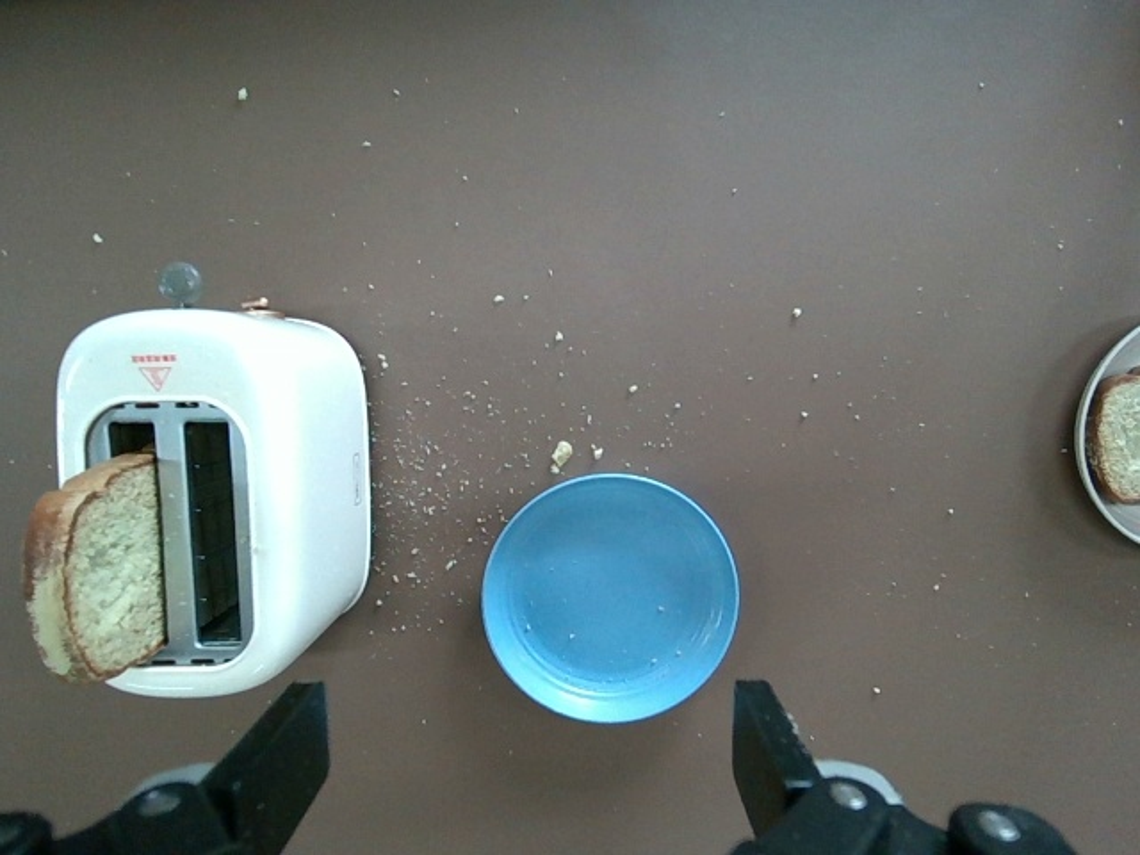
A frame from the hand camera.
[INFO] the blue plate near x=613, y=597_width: 20 cm
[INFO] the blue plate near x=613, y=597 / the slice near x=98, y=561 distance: 34 cm
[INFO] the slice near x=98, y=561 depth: 34 cm
